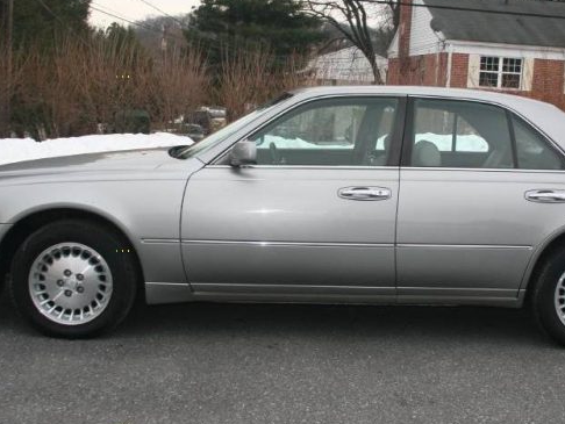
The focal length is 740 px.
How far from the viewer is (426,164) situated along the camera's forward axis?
4345mm

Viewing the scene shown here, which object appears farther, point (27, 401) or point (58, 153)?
point (58, 153)

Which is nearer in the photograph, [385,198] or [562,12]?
[385,198]

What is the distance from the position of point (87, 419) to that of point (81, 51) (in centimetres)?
1781

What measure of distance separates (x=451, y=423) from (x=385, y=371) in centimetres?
73

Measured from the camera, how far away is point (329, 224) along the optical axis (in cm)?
424

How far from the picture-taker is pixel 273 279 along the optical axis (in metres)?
4.31

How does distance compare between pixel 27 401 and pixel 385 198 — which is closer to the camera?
pixel 27 401

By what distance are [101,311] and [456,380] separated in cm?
205

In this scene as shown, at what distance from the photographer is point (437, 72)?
102 ft

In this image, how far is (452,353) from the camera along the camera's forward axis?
4.33m

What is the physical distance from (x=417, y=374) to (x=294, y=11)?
1319 inches

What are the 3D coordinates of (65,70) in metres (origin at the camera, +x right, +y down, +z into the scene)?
(-5.55, -3.66, 19.58)

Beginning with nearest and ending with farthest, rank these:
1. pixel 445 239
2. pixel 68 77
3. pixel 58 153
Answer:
1. pixel 445 239
2. pixel 58 153
3. pixel 68 77

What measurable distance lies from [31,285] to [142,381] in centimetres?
102

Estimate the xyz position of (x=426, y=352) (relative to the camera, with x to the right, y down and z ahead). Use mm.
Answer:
(849, 832, 4353)

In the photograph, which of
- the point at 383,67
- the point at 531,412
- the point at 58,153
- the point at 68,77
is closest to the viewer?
the point at 531,412

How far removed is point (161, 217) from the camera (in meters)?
4.30

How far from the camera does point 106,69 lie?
64.4 feet

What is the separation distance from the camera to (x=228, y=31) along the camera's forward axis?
3496 cm

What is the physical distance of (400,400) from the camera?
362 centimetres

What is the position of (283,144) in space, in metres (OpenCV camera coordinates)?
(0.01, -0.41, 4.47)

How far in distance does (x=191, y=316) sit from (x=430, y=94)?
2152 mm
